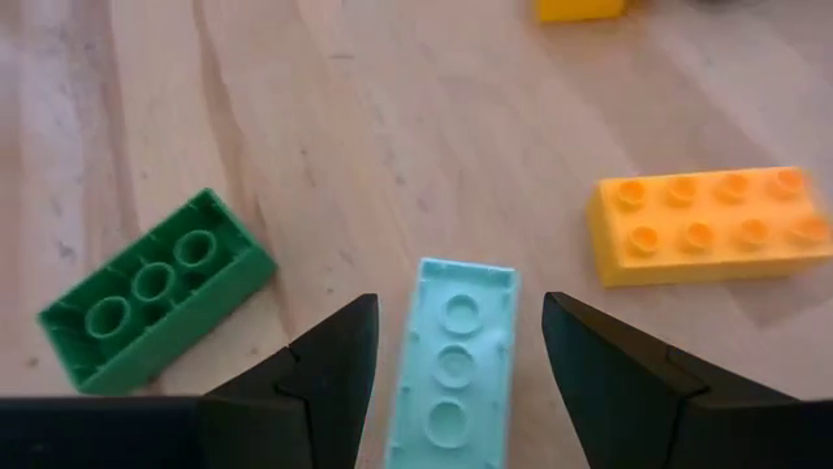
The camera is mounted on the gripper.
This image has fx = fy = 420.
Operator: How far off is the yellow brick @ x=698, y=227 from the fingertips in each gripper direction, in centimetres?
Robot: Right: 8 cm, then up: 1 cm, then forward: 3 cm
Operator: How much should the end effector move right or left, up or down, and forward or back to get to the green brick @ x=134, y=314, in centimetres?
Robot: Left: 10 cm, then down: 1 cm, then forward: 2 cm
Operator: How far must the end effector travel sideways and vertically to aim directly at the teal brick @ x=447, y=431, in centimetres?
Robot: Left: 0 cm, then down: 4 cm
